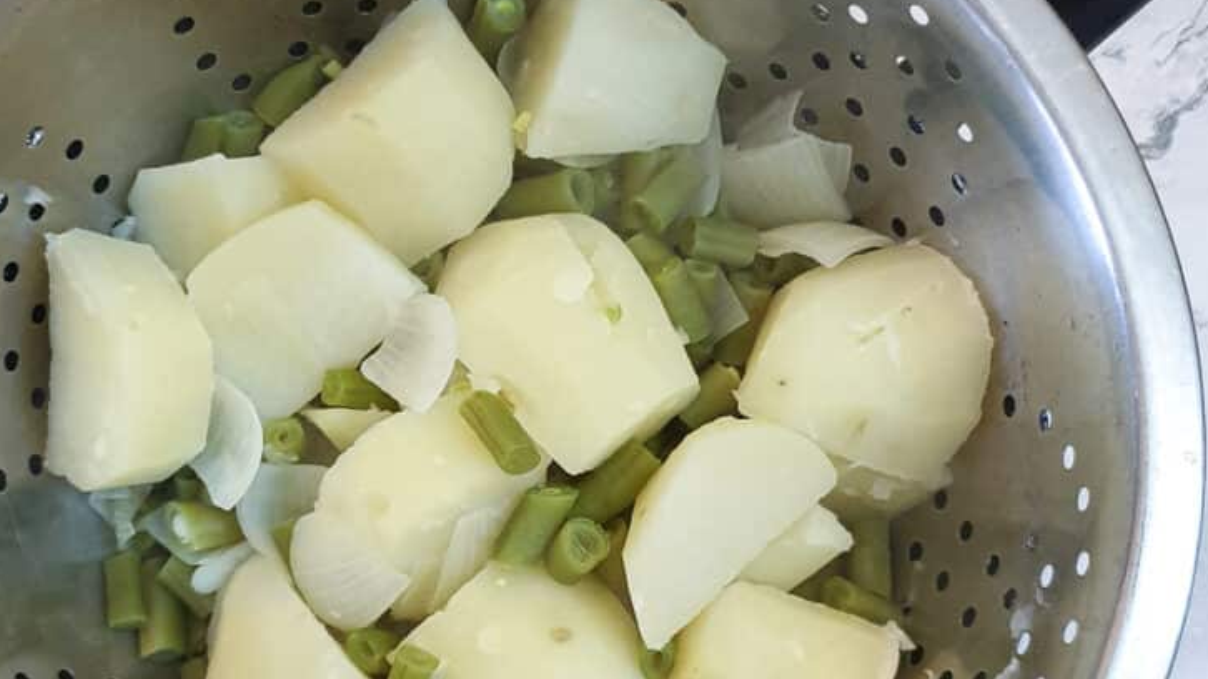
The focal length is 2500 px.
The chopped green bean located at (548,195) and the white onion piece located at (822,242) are 5.2 centimeters apart.
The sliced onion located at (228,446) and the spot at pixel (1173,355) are 17.1 centimeters apart.
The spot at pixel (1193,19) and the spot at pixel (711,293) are 12.4 centimeters apart.
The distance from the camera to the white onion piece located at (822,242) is 47.1 centimeters.
